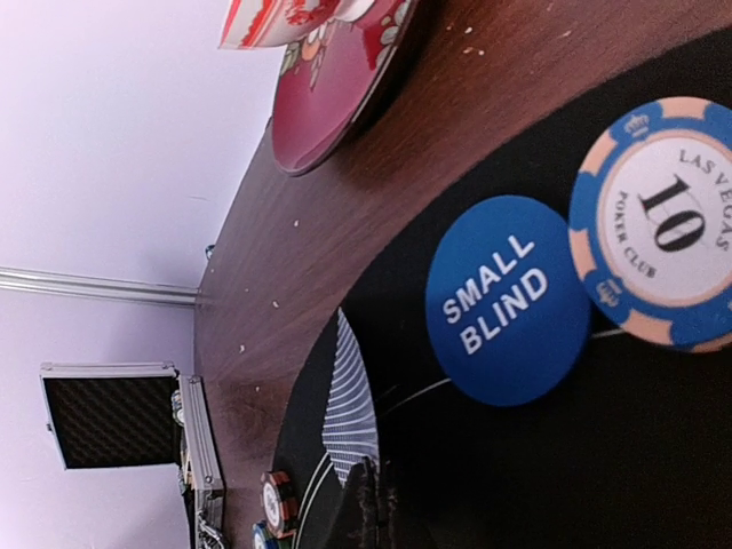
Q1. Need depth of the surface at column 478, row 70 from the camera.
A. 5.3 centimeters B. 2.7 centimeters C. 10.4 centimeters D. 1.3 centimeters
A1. C

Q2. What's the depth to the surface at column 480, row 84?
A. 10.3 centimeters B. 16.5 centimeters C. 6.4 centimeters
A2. A

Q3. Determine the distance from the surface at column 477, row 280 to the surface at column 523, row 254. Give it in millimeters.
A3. 14 millimeters

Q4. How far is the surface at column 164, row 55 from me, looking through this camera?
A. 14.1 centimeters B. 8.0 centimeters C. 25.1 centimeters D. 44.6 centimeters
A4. C

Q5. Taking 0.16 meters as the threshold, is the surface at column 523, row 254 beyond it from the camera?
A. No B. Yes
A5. A

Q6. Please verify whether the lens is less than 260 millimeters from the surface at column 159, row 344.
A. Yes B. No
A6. B

